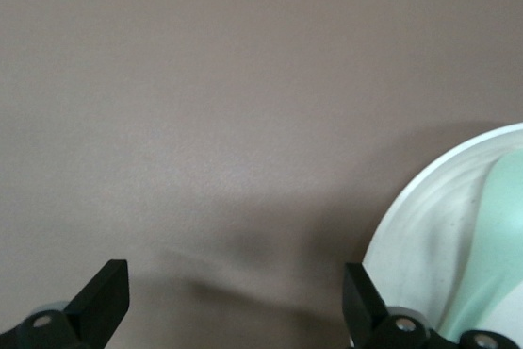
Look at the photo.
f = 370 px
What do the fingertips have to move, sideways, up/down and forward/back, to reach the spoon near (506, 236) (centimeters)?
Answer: 13.1 centimeters right / 1.7 centimeters up / 1.4 centimeters forward
